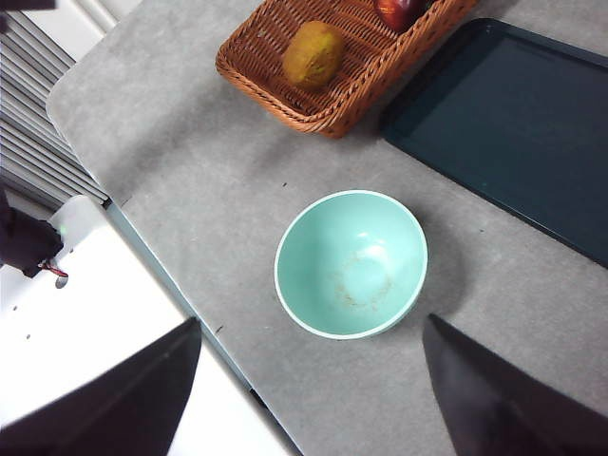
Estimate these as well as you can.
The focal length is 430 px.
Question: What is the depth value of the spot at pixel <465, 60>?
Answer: Approximately 422 millimetres

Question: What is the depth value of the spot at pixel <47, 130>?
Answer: Approximately 1394 millimetres

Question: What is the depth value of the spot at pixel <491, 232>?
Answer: Approximately 348 millimetres

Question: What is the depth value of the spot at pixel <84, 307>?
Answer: Approximately 468 millimetres

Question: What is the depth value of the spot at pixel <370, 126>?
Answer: Approximately 435 millimetres

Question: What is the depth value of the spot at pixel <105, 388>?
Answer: Approximately 84 millimetres

